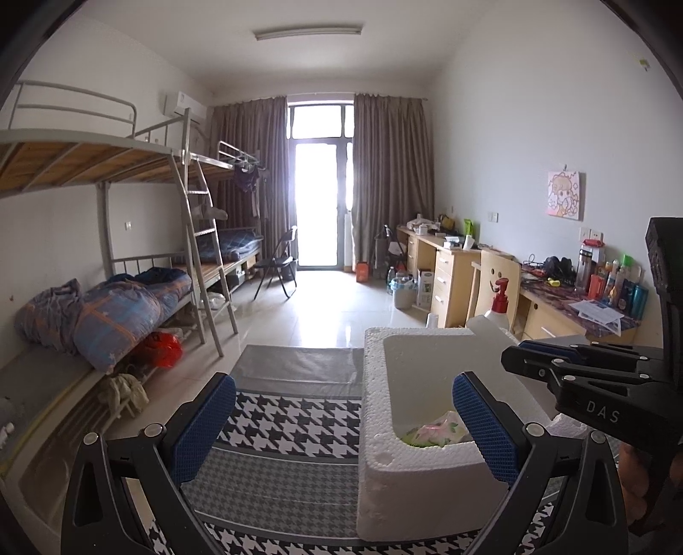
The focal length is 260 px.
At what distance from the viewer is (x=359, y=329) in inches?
86.47

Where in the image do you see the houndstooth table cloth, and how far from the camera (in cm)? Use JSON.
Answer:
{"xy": [293, 422], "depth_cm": 33.9}

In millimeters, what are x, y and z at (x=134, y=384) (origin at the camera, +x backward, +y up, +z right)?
(-1089, -493, -1196)

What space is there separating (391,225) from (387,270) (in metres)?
0.76

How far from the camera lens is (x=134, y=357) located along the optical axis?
1305 millimetres

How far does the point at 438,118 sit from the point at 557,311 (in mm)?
3277

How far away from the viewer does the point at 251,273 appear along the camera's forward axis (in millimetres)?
3211

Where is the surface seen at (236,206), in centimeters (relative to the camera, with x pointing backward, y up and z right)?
(-338.6, 130.9, -153.6)

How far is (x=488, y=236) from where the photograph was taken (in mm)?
2079

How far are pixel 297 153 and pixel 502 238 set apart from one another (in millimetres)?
2934

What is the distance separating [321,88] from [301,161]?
1.19 meters

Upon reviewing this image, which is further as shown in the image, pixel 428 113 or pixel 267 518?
pixel 428 113

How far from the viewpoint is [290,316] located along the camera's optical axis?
2.42 m

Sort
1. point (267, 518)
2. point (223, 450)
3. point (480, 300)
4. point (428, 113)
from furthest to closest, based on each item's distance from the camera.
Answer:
point (428, 113) → point (480, 300) → point (223, 450) → point (267, 518)

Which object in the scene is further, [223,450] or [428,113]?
[428,113]

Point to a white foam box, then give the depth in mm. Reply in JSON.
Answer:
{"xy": [427, 478], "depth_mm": 118}

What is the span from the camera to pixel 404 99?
9.600 feet

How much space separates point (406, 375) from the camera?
0.891ft

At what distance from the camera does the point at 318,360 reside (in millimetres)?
493
